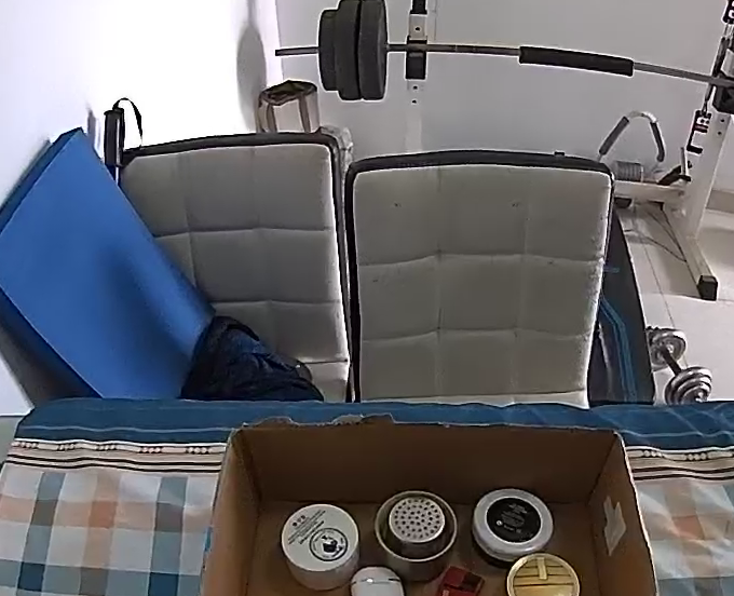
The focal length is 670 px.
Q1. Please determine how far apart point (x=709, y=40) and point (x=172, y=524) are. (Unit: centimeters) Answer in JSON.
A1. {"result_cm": 215.7}

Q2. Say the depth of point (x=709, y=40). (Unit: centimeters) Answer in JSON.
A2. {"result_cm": 189.6}

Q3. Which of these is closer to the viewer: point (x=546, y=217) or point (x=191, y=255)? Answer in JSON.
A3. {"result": "point (x=546, y=217)"}

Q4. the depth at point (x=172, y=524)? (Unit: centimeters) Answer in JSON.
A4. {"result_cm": 56.4}

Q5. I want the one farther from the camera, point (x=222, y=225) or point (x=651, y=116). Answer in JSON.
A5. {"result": "point (x=651, y=116)"}

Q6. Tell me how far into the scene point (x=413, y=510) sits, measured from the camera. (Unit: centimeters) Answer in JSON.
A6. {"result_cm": 51.1}

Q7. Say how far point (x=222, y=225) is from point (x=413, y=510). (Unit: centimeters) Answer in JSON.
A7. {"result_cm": 65.3}

